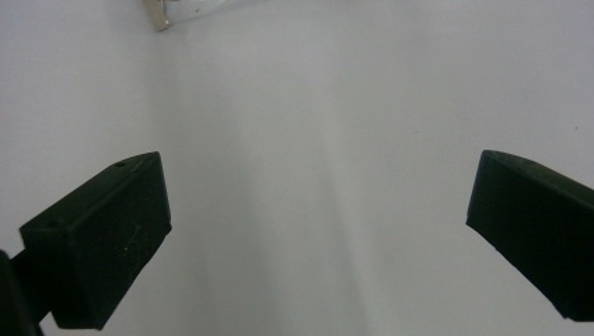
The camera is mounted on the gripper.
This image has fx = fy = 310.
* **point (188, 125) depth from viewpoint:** 0.223 meters.
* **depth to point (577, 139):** 0.226 meters.
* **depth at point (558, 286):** 0.066 meters.
